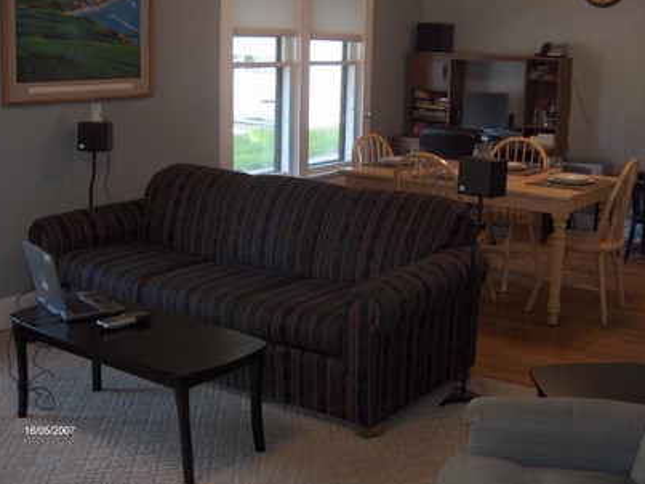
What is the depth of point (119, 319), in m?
3.570
